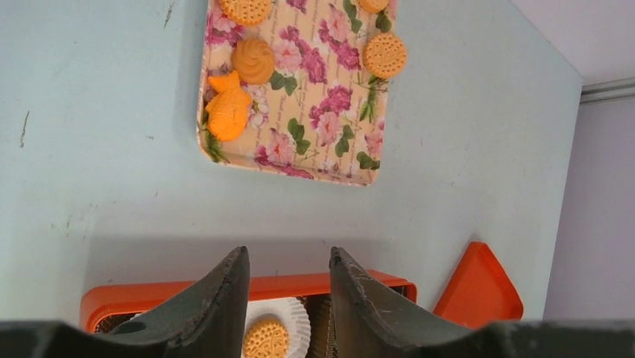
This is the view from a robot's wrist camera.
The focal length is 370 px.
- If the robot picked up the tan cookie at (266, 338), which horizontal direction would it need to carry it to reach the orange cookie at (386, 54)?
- right
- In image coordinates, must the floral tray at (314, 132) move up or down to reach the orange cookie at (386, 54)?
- up
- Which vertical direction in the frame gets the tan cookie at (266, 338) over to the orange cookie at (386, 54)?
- up
